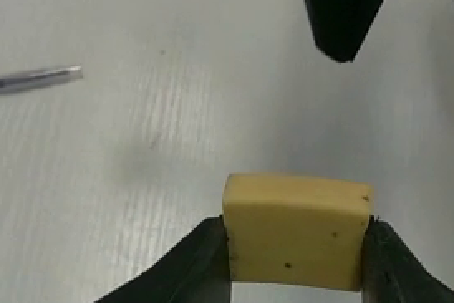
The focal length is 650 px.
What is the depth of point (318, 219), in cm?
13.5
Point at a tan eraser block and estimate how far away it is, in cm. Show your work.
Pixel: (294, 226)
Edges: (226, 225), (363, 236)
Size in pixels = sqrt((363 - 226)**2 + (236 - 225)**2) = 137 px
True size ~ 2.9 cm
Depth = focal length * true size / size in pixels = 650 * 2.9 / 137 = 13.8 cm
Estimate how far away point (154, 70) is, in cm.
41.7
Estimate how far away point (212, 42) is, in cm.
43.3
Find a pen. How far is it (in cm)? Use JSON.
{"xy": [14, 81], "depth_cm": 39.1}
